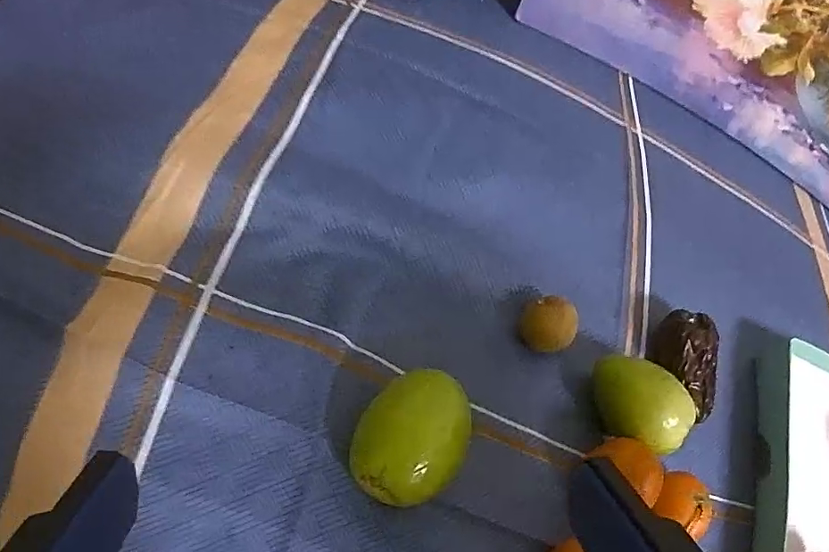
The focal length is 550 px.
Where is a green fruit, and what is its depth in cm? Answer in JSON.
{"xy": [410, 437], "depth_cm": 17.3}
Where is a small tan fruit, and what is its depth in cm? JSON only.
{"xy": [550, 320], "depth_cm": 22.0}
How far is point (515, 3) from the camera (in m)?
0.359
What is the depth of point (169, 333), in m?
0.202
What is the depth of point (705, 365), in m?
0.220
